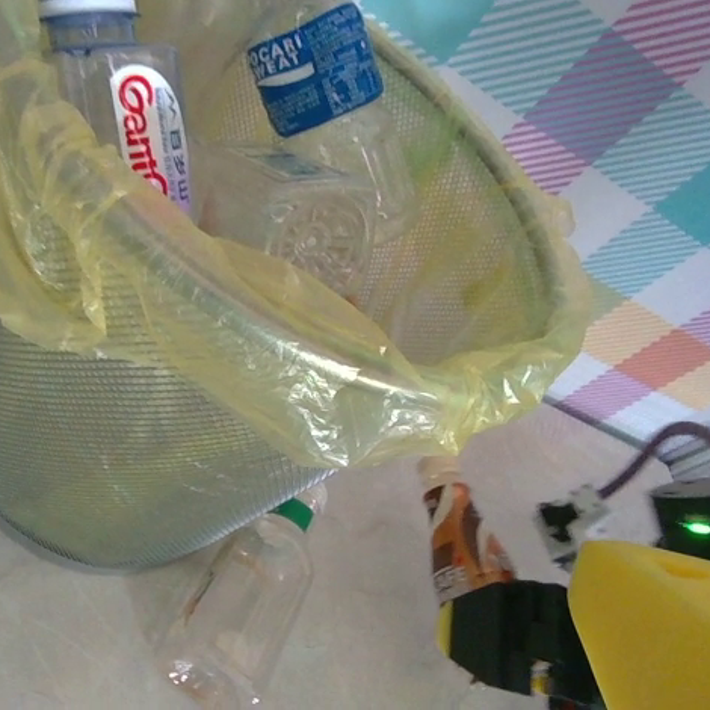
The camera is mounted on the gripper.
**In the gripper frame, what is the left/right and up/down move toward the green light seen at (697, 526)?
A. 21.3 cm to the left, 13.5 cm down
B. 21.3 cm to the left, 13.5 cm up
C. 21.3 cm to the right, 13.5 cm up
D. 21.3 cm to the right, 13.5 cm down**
D.

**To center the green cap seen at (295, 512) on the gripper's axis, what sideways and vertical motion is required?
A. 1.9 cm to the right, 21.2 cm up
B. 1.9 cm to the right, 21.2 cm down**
B.

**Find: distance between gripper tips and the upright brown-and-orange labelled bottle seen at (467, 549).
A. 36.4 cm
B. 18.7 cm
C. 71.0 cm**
A.

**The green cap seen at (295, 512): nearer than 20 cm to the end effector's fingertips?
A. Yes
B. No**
B.

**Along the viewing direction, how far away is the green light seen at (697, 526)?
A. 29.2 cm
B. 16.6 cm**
A.

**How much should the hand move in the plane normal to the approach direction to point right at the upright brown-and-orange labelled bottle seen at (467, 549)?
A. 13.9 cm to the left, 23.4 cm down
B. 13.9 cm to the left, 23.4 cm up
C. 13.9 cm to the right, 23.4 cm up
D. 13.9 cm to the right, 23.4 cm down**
D.

